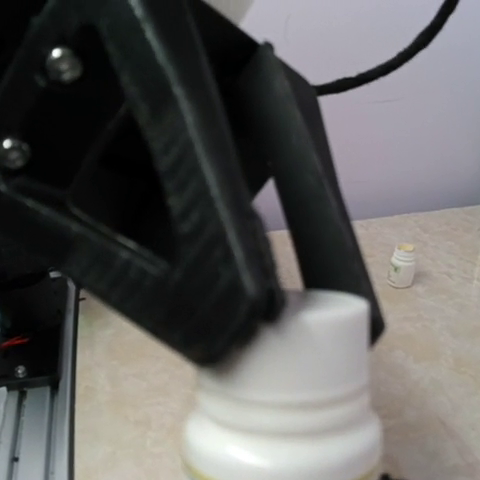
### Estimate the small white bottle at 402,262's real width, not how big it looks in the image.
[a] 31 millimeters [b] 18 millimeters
a

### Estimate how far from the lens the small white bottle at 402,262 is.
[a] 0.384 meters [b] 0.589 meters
b

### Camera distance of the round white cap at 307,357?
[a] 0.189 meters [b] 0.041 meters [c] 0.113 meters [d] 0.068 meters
d

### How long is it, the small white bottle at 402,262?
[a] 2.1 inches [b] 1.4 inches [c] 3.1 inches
a

